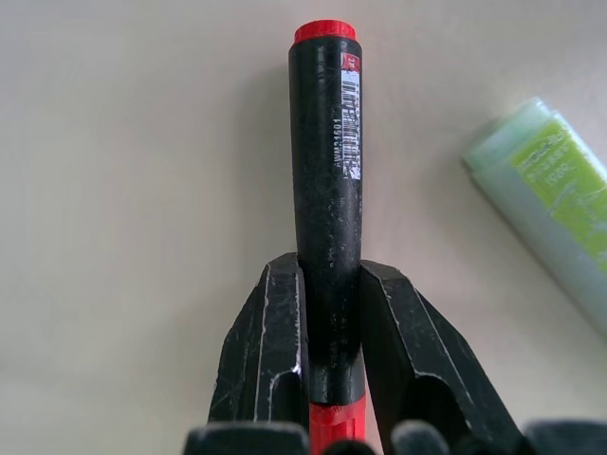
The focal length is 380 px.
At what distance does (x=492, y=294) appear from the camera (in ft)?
0.350

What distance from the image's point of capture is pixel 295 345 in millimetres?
62

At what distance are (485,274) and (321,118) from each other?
65 millimetres

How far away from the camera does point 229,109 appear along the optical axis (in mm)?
108

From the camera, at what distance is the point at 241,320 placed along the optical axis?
0.070 m

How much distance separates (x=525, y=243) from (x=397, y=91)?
55 millimetres

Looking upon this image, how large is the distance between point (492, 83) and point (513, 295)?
5.9 centimetres

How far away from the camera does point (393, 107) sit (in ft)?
0.346

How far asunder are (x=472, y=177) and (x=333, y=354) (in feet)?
0.200

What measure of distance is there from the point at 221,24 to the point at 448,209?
0.274 feet

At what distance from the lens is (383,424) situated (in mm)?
73

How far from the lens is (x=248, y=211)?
11.0 centimetres

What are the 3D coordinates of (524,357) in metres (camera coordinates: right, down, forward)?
(0.065, 0.038, 0.107)

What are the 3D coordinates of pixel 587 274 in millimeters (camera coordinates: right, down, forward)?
(70, 11, 90)

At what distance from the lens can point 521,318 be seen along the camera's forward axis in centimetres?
10.6

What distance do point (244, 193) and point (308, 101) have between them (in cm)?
3.5

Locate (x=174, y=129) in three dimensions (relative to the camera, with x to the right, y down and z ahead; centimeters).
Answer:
(-3.6, -2.9, 11.0)

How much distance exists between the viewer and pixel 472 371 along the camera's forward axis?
0.061 m
